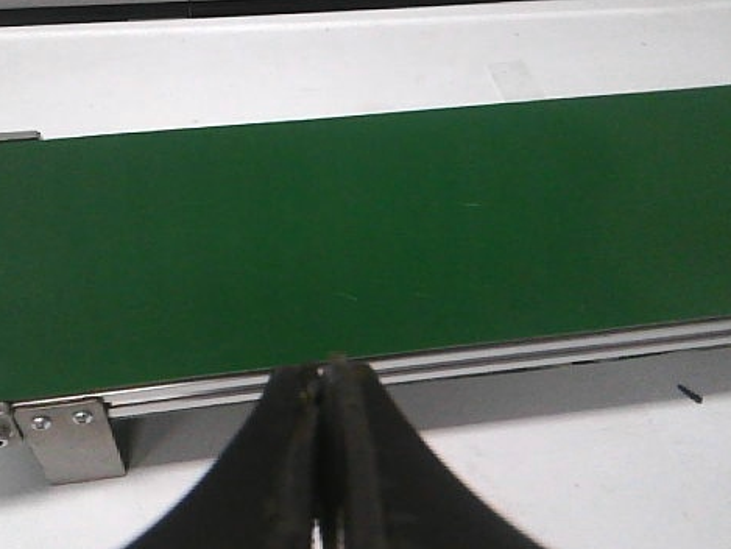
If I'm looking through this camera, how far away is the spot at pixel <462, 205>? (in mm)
375 millimeters
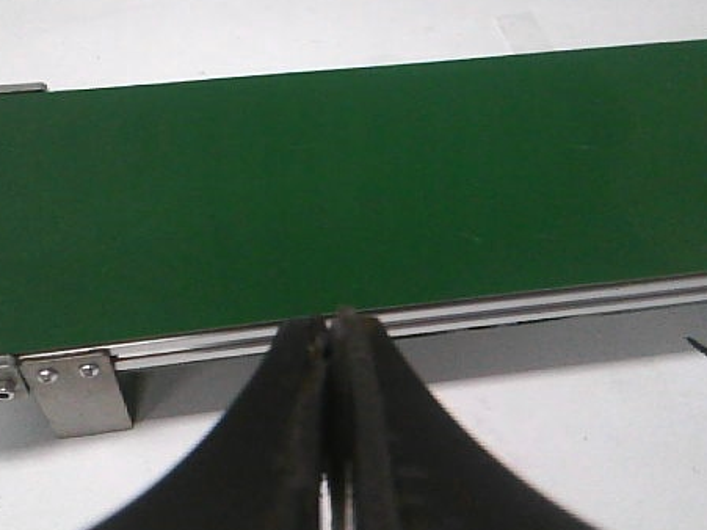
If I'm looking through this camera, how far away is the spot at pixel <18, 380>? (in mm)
301 millimeters
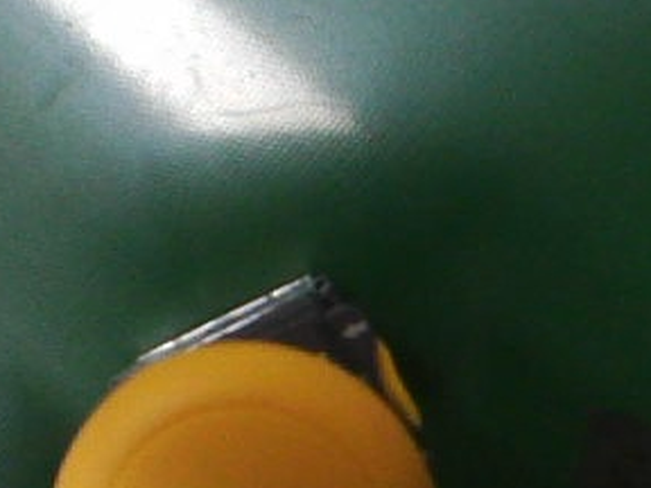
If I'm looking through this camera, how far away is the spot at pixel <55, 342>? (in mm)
178 millimeters
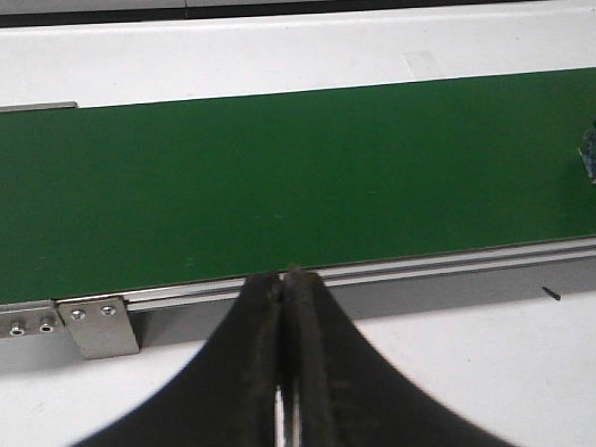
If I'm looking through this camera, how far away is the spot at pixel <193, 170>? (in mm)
355 millimeters
